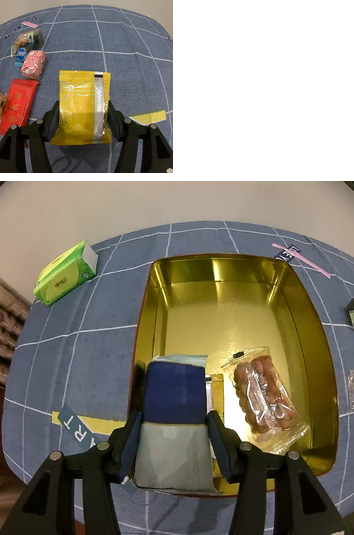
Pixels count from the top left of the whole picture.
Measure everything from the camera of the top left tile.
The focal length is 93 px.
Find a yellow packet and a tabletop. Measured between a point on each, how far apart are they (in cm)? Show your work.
Yellow packet: at (83, 106), depth ≈ 10.4 cm
Tabletop: at (136, 70), depth ≈ 15.0 cm
Gap across the image ≈ 10.8 cm
Depth gap = 15.0 - 10.4 = 4.6 cm
Distance = √(gap across the image² + depth gap²) = √(10.8² + 4.6²) = 11.7 cm
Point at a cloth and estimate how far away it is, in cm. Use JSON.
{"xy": [128, 44], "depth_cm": 18.2}
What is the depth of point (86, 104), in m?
0.105
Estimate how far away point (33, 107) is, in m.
0.121
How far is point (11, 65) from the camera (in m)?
0.159
